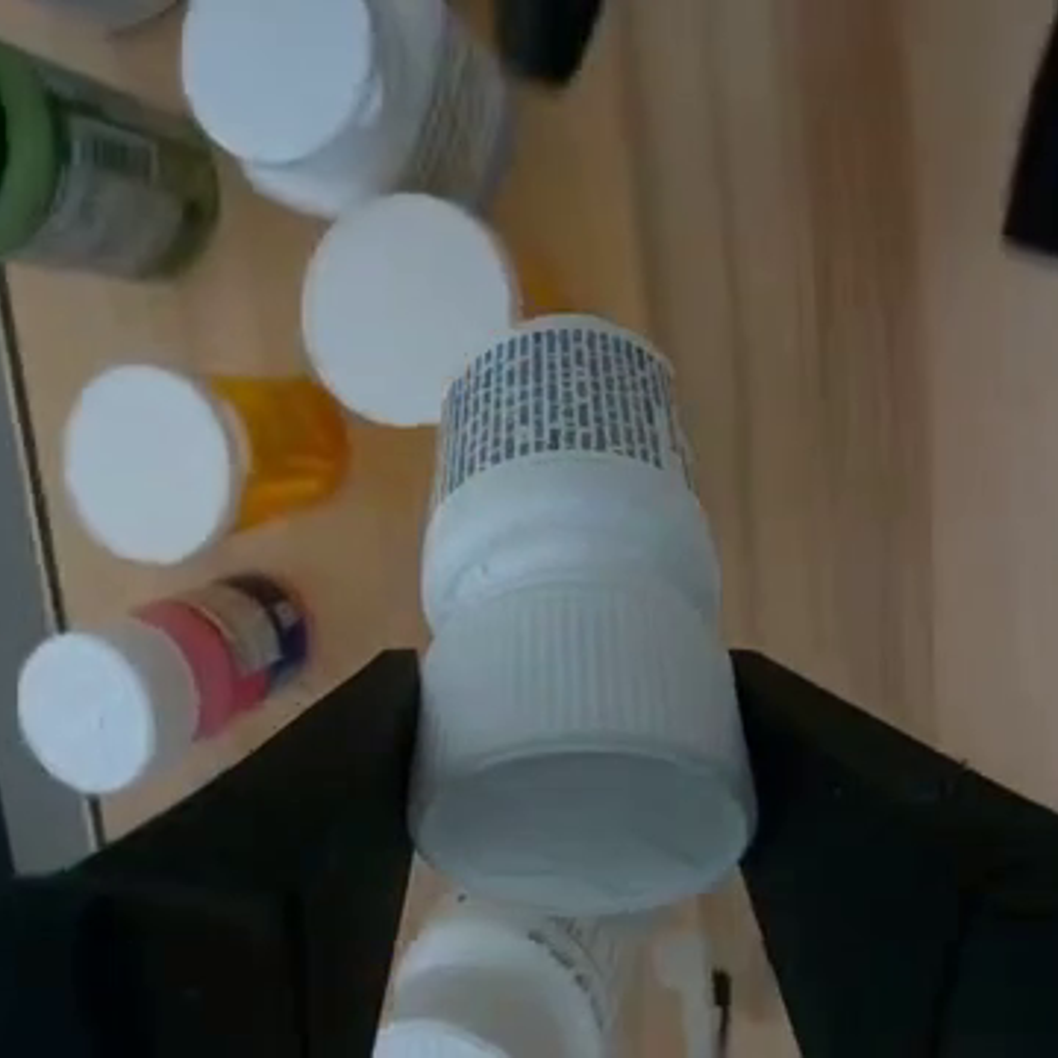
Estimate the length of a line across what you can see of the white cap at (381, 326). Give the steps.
Real size: about 4.4 cm
Opposite edges: (332, 391), (469, 214)
Size in the image = sqrt((469 - 332)^2 + (391 - 214)^2) = 224 px
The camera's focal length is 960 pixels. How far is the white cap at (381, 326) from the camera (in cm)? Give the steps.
Depth = focal length * real size / size in the image = 960 * 4.4 / 224 = 18.9 cm
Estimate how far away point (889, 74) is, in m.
0.253
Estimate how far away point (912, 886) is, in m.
0.066
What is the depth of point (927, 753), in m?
0.079
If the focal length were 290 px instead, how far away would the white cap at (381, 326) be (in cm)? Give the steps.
Depth = focal length * real size / size in the image = 290 * 4.4 / 224 = 5.7 cm
